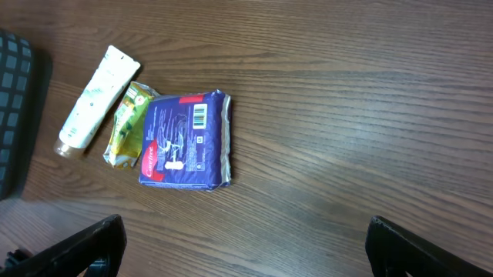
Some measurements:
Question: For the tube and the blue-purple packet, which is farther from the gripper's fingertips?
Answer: the tube

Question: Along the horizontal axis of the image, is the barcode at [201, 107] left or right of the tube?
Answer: right

